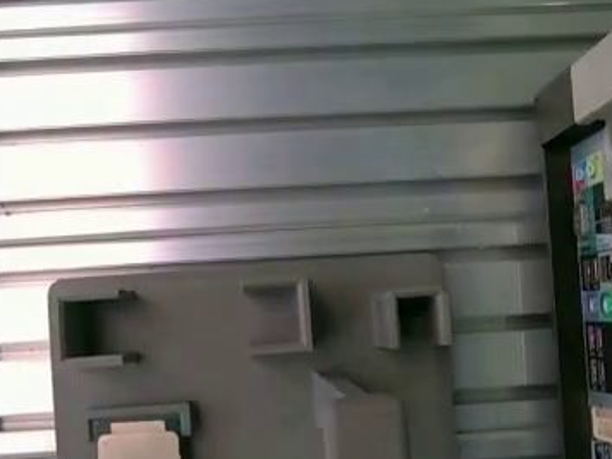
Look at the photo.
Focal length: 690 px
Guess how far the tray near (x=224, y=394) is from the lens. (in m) 0.364 m
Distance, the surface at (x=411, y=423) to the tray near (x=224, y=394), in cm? 10.4 cm
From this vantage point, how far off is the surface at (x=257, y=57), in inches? 15.6 in
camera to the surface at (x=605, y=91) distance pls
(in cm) 31.6 cm
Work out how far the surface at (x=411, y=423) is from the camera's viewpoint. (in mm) 370 mm
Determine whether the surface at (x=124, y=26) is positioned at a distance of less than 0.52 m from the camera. Yes
